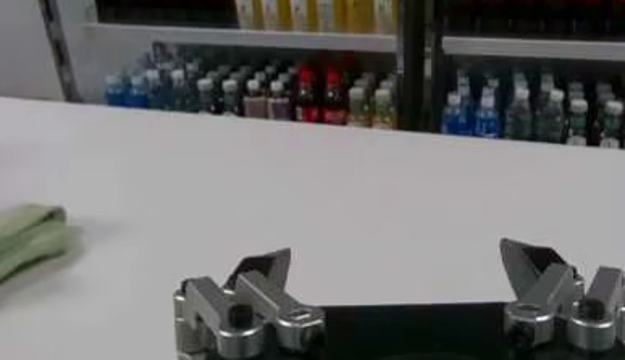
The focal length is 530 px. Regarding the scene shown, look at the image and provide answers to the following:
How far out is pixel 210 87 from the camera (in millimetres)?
1495

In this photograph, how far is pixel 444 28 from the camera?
1.186 metres

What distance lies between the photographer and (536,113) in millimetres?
1226

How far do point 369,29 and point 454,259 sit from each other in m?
0.982

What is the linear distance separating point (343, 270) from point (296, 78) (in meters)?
1.143

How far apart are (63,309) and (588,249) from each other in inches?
15.30

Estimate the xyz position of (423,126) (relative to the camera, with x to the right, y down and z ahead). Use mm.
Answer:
(276, -131, 1275)

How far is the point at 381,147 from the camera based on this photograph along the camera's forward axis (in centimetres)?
56.2

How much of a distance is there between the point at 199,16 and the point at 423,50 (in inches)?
24.19

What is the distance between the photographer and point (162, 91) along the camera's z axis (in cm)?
153.5

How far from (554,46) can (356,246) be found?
0.921 metres

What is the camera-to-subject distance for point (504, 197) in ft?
1.533

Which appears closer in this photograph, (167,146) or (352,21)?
(167,146)

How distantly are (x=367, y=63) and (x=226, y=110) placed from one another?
41.7cm

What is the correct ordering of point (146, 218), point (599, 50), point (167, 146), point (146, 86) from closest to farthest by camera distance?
point (146, 218) → point (167, 146) → point (599, 50) → point (146, 86)

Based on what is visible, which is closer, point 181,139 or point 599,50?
point 181,139

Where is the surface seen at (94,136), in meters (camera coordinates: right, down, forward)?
(-0.245, -0.052, 0.638)

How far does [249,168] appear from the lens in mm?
548

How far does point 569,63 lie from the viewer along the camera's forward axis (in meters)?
1.346

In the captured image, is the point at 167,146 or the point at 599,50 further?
the point at 599,50

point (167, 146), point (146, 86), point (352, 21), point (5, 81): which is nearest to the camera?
point (167, 146)

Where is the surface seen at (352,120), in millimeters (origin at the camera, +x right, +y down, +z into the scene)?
(109, -159, 1389)

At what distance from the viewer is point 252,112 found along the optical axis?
1466mm
